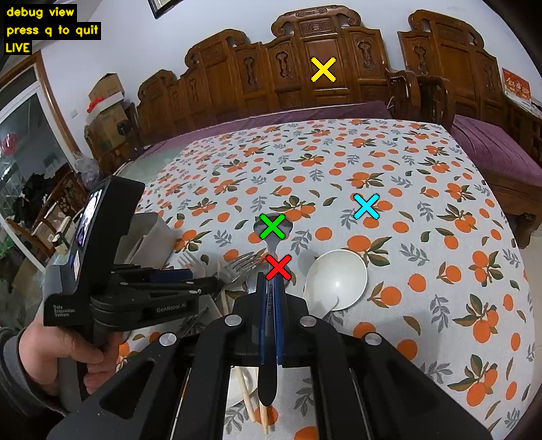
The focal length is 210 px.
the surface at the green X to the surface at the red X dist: 4 inches
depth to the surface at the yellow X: 34 inches
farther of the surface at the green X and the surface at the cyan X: The surface at the cyan X
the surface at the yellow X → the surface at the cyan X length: 42 inches
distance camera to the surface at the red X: 9 inches
